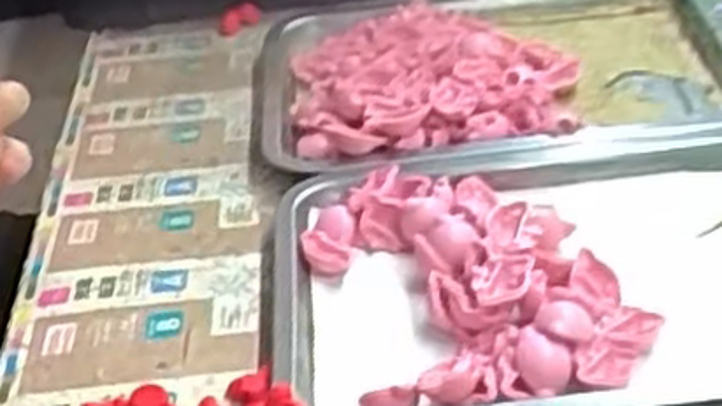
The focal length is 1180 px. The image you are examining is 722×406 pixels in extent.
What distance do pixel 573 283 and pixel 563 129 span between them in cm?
16.7

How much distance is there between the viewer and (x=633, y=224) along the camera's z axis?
26.30 inches

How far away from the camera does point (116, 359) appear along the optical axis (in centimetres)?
62.6

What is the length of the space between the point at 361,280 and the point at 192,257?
10.4 cm

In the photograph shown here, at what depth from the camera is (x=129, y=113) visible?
0.833 m

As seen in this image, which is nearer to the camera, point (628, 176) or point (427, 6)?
point (628, 176)

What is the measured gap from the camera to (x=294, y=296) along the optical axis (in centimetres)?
63.8

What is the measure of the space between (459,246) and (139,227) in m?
0.211

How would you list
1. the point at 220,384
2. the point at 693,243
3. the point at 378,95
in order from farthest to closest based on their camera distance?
the point at 378,95 → the point at 693,243 → the point at 220,384

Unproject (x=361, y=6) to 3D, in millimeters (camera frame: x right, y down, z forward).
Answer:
(0, -152, 917)

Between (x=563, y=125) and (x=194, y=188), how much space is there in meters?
0.237

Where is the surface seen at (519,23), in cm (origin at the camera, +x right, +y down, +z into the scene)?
(12.1, -13.8, 90.5)

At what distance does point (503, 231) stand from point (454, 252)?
31 millimetres

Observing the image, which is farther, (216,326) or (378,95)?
(378,95)

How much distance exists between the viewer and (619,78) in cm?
83.6

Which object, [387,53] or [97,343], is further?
[387,53]

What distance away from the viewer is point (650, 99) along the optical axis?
2.622 feet

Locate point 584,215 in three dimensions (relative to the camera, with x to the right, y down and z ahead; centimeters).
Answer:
(12.8, 0.7, 67.6)

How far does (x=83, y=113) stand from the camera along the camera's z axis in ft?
2.756

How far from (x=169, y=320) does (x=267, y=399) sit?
12.1 centimetres

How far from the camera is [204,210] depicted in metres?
0.728

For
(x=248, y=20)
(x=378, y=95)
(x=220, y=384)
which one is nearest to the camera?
(x=220, y=384)

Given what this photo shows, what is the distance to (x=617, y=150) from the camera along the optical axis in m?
0.735
